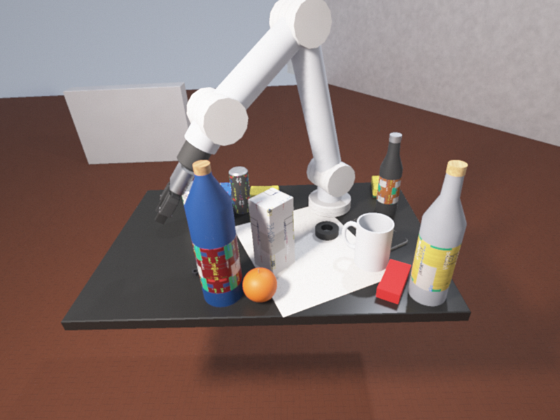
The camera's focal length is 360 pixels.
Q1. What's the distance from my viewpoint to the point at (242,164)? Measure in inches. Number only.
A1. 114.3

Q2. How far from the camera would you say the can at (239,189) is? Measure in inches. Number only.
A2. 39.8

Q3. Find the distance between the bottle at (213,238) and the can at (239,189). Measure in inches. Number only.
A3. 14.5

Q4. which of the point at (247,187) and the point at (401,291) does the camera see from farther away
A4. point at (247,187)

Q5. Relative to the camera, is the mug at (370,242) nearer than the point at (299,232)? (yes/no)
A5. Yes.

